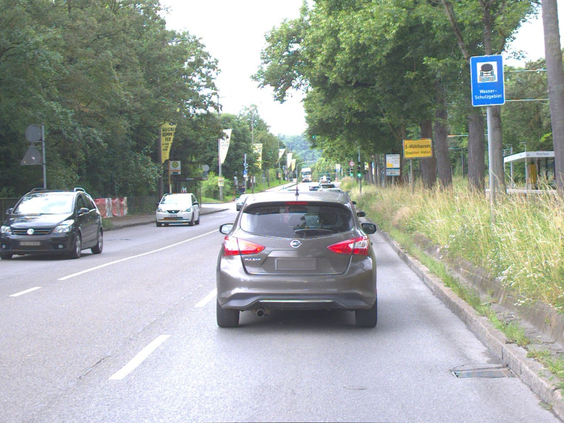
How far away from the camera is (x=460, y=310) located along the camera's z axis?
15.2 meters

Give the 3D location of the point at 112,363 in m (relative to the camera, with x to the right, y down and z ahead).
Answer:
(-1.52, 1.36, 10.88)

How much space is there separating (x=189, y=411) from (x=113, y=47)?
167ft

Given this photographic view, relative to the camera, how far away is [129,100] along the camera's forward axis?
170ft

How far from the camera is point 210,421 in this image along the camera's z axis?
26.9 ft

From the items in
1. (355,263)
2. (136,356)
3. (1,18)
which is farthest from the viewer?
(1,18)

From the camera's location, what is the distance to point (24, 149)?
156 feet

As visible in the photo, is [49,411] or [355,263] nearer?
[49,411]

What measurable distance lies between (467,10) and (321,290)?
2100 cm

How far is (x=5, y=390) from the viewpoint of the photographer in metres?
9.25

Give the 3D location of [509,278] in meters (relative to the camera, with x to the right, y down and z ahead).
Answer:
(2.77, 0.81, 14.67)

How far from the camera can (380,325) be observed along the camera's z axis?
42.4 ft

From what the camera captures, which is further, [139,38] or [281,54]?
[139,38]

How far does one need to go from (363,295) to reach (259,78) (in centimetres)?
3979

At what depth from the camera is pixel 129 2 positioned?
69.1 meters

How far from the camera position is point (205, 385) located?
31.7ft

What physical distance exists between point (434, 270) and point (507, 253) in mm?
5769

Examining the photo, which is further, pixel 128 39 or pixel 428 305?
pixel 128 39

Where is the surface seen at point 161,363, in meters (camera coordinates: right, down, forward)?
(-1.08, 1.35, 10.82)

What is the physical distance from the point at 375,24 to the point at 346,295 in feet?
81.3

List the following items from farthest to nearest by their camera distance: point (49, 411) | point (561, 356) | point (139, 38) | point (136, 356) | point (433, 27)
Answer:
point (139, 38) > point (433, 27) > point (136, 356) > point (561, 356) > point (49, 411)

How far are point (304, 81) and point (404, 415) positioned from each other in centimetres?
4542

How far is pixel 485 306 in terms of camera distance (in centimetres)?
1385
